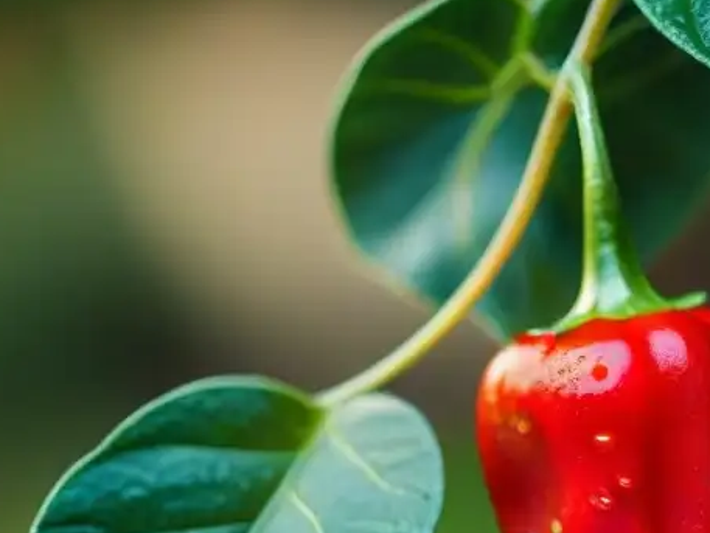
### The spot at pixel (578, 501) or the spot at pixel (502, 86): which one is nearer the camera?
the spot at pixel (578, 501)

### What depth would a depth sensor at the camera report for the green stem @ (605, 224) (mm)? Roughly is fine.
235 mm

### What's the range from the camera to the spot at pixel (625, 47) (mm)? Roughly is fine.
263 mm

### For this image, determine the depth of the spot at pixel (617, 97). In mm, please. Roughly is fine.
270 mm

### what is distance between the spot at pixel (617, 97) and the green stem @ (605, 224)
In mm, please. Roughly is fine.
40 mm

